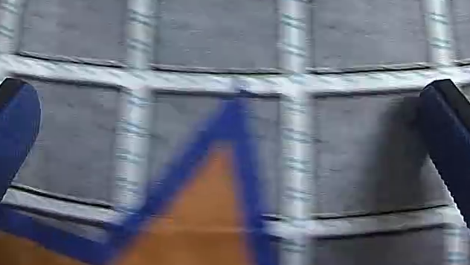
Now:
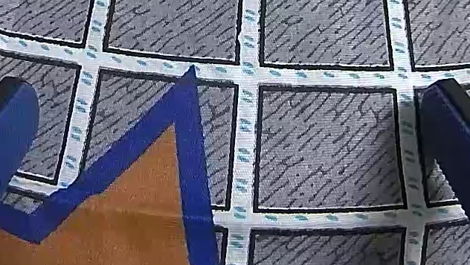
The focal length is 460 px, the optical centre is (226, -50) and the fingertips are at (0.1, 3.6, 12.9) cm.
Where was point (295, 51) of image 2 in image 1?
[341, 56]
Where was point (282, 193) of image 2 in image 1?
[339, 199]
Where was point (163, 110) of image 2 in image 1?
[217, 128]
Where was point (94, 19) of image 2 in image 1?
[134, 38]
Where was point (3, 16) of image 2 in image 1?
[40, 41]
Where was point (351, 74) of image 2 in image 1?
[396, 76]
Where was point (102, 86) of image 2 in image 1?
[152, 108]
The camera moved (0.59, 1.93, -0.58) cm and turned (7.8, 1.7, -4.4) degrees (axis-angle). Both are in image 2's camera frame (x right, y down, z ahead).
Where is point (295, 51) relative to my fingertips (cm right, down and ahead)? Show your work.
In image 1: (341, 56)
Lens distortion: small
Corrected for the turn = (341, 56) rotated by (-7.8, -1.7, 4.4) degrees = (320, 132)
Shift in y = 132 − 51 = 81 px
Pixels from centre = 132 − (-50) = 182 px
Depth = (focal length × move down − pixels from centre × move ahead) ÷ shift = (460 × 1.93 − 182 × (-0.58)) ÷ 81 = (887.8 − (-105.56)) ÷ 81 = 993.36 ÷ 81 = 12.3 cm
Right of the camera = (x − centre x) × depth ÷ focal length = (295 − 226) × 12.3 ÷ 460 = 1.8 cm
Down from the camera = (y − centre y) × depth ÷ focal length = (51 − (-50)) × 12.3 ÷ 460 = 2.7 cm
Offset = (right, down, depth) − fingertips = (1.8, 2.7, 12.3) − (0.1, 3.6, 12.9) = (1.7, -0.9, -0.6) cm
Between the fingers? maybe
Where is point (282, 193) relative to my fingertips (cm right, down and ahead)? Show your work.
In image 1: (339, 199)
Lens distortion: too large to triangulate
Depth ≈ 9.7 cm
Right of the camera ≈ 1.3 cm
Down from the camera ≈ 5.7 cm
Offset = (right, down, depth) − fingertips = (1.3, 5.7, 9.7) − (0.1, 3.6, 12.9) = (1.2, 2.1, -3.2) cm
Between the fingers? maybe
